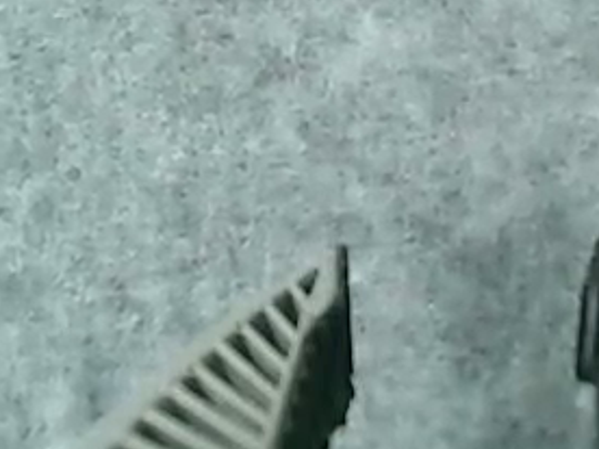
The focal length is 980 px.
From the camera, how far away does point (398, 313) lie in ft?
0.43

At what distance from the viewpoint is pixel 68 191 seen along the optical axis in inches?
5.92

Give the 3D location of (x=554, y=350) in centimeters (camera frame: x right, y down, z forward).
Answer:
(3.3, 1.6, 12.6)

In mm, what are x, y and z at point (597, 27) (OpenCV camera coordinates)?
(41, -27, 130)

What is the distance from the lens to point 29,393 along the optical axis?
5.81 inches

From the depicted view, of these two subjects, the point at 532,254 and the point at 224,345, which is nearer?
the point at 224,345

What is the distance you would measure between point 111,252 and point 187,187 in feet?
0.05

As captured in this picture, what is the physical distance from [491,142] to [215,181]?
0.04 meters

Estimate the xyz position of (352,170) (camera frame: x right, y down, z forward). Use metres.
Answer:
(0.007, -0.007, 0.137)

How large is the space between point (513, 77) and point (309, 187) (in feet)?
0.11

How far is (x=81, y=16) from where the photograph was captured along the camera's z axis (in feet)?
0.51

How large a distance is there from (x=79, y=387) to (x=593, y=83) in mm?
83

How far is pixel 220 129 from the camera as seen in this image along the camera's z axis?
14.4 cm

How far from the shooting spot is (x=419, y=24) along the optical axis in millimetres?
137

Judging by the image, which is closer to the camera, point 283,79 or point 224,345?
point 224,345

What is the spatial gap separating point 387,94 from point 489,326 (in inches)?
1.38

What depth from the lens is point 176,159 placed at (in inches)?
5.72

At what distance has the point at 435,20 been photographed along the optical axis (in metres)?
0.14

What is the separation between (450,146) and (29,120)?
65 millimetres

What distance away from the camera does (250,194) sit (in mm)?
141
